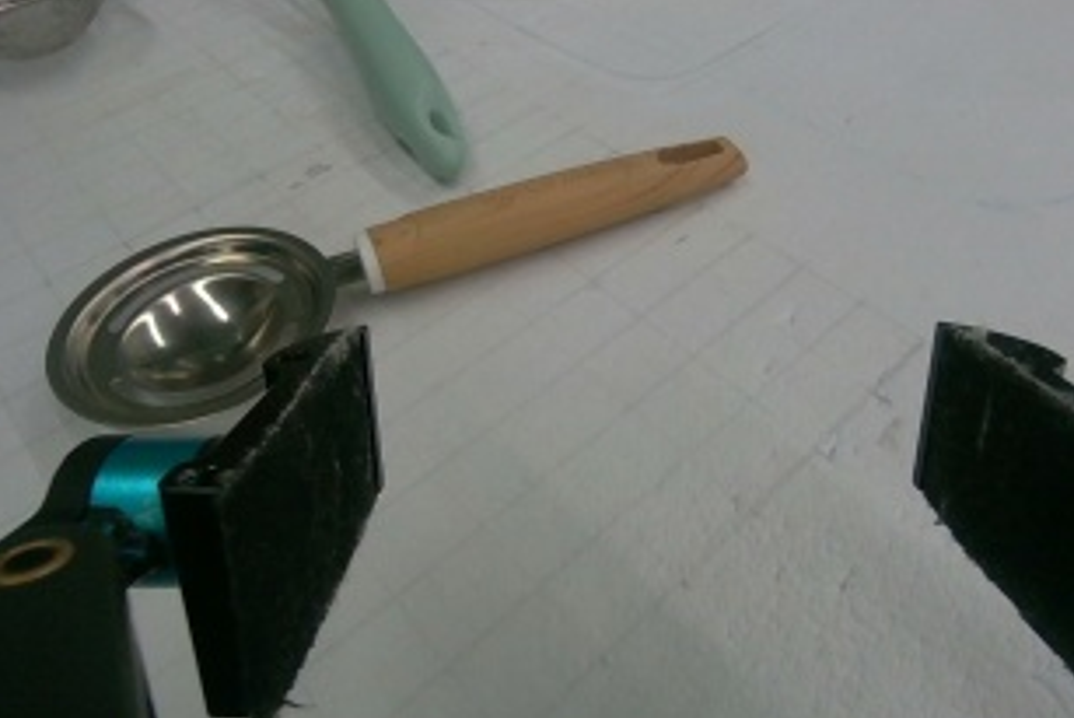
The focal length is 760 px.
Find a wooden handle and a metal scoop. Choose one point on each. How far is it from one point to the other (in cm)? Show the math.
Wooden handle: at (449, 239), depth ≈ 20.9 cm
Metal scoop: at (176, 323), depth ≈ 20.7 cm
Offset across the image ≈ 7.8 cm
Depth offset = 20.9 − 20.7 = 0.2 cm
Distance = √(offset across the image² + depth offset²) = √(7.8² + 0.2²) = 7.8 cm
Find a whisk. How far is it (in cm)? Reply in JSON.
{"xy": [414, 106], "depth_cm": 24.8}
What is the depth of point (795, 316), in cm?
20.8
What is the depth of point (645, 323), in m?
0.210
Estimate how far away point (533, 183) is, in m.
0.221
